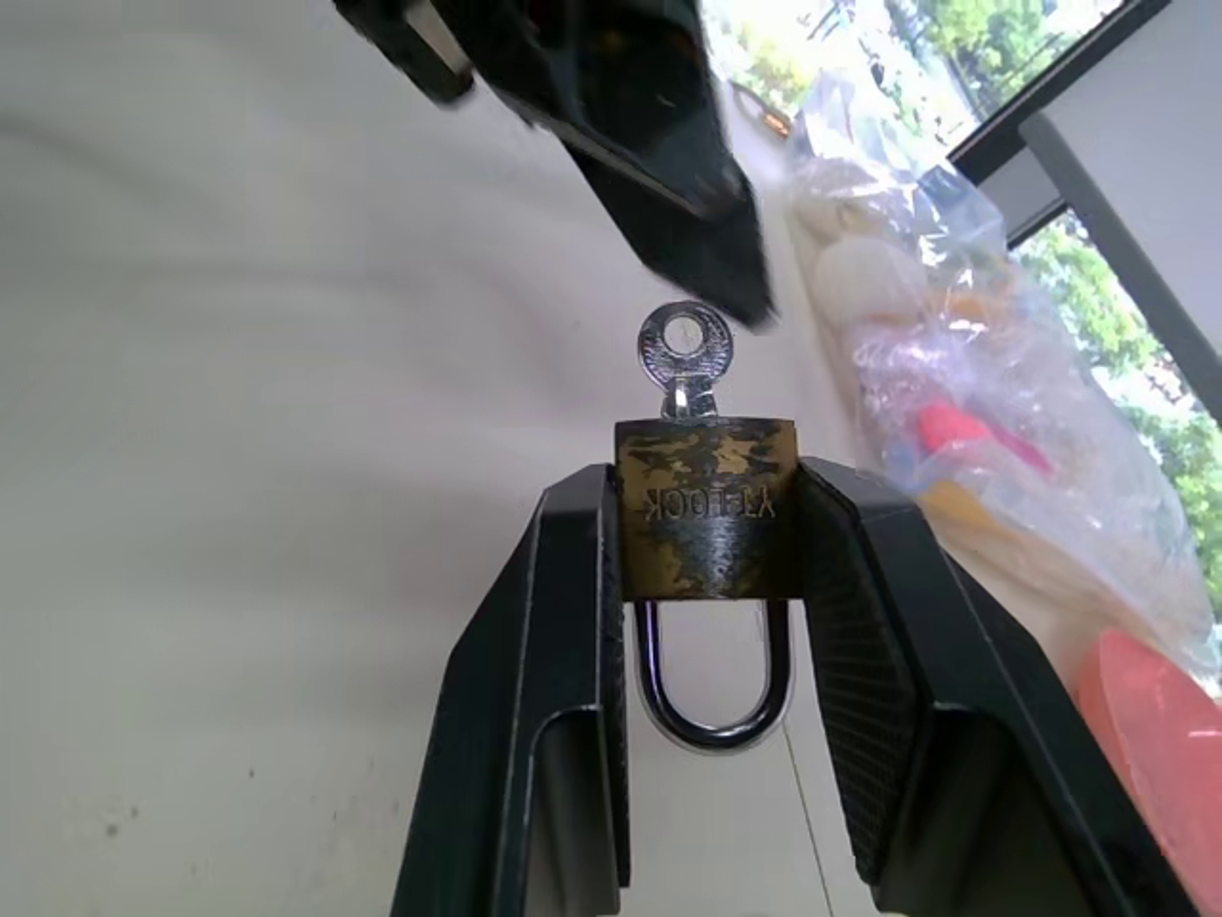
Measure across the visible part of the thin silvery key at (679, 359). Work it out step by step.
True size ≈ 1.3 cm
Endpoints: (640, 359), (732, 359)
Size in the image = 732 − 640 = 92 px
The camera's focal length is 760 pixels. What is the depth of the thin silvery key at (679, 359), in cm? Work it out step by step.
Depth = focal length × true size ÷ size in the image = 760 × 1.3 ÷ 92 = 10.7 cm
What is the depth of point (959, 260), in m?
0.49
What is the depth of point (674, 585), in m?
0.09
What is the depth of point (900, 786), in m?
0.06
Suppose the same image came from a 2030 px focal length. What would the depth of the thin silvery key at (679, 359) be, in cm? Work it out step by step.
Depth = focal length × true size ÷ size in the image = 2030 × 1.3 ÷ 92 = 28.7 cm
